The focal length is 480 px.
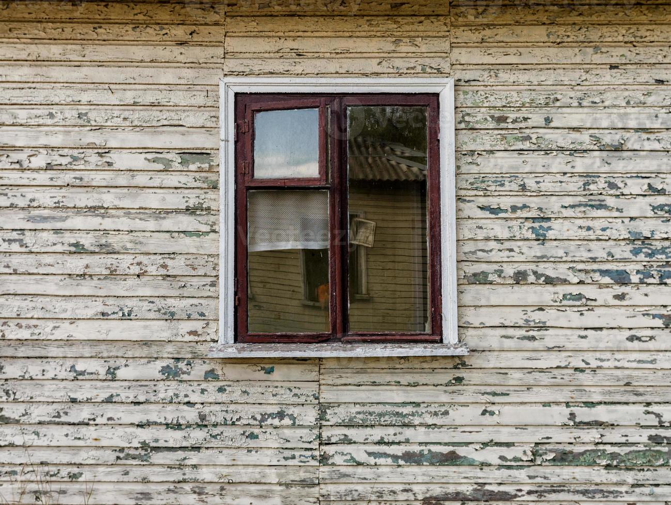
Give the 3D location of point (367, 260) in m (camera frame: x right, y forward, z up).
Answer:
(0.19, 2.76, -0.05)

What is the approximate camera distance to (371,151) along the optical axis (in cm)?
279

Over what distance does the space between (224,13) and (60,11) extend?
94 cm

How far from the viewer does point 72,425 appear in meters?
2.65

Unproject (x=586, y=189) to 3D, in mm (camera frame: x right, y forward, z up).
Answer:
(1405, 2703, 351)

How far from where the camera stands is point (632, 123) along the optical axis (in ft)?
8.90

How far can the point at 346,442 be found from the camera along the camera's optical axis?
2637 millimetres

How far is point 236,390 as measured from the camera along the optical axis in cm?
266

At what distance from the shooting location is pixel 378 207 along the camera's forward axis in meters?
2.78

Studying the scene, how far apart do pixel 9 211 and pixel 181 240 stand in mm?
978

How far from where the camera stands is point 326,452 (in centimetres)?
263

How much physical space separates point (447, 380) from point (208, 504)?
1.47 m

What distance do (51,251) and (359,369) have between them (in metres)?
1.84

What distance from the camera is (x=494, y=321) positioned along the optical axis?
2.67 m

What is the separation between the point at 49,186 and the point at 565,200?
2.89 meters

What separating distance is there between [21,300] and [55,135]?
94 centimetres

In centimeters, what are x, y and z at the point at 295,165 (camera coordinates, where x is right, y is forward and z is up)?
(-23, 277, 50)

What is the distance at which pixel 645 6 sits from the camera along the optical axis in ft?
9.07
